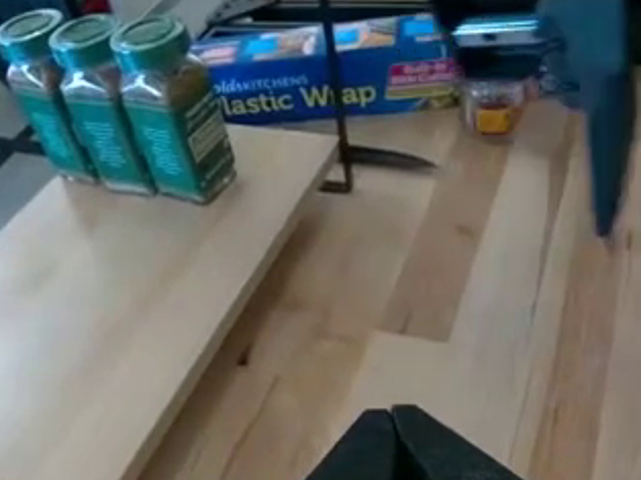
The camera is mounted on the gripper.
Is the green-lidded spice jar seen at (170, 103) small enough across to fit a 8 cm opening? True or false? True.
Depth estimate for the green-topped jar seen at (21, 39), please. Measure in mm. ~394 mm.
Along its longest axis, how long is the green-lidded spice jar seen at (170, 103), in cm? ~11.2 cm.
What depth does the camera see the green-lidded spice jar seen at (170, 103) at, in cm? ~37.4 cm.
